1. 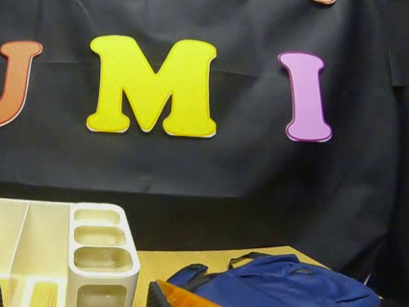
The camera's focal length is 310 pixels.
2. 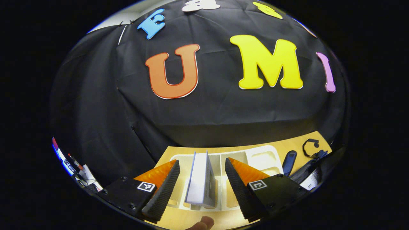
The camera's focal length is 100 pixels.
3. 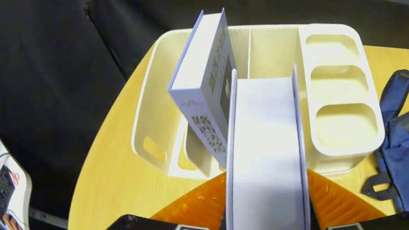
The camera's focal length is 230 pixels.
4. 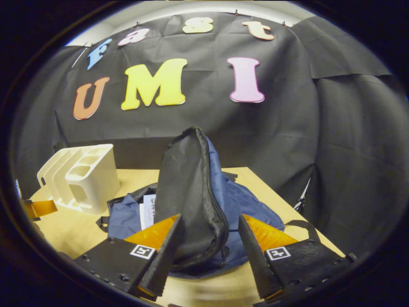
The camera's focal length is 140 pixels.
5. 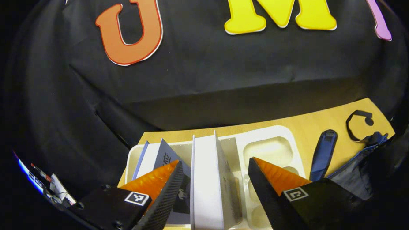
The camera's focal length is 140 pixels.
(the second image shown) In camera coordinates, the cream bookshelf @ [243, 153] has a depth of 11.0 in.
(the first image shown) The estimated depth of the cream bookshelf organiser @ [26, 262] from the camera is 18.2 in.
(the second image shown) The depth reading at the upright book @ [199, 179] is 6.4 in.
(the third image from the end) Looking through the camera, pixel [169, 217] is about 3.7 in away.
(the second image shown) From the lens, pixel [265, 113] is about 16.2 in away.
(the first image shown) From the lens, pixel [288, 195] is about 33.9 in away.
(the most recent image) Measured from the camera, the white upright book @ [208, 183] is 5.5 in away.
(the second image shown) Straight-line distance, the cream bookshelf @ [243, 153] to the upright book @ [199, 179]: 6.9 in.
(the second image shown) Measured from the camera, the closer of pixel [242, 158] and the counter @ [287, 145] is pixel [242, 158].
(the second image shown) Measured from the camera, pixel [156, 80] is 17.5 in away.
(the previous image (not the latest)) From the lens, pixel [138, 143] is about 25.5 in away.
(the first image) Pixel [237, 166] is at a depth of 32.9 in.
